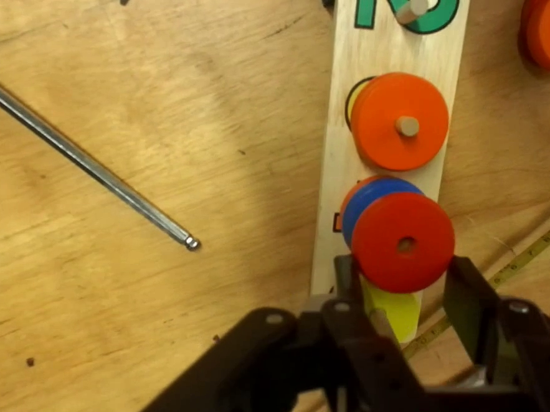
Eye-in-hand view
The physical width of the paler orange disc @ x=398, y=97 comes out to 3.7 centimeters.
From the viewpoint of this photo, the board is 18.5 centimeters away.
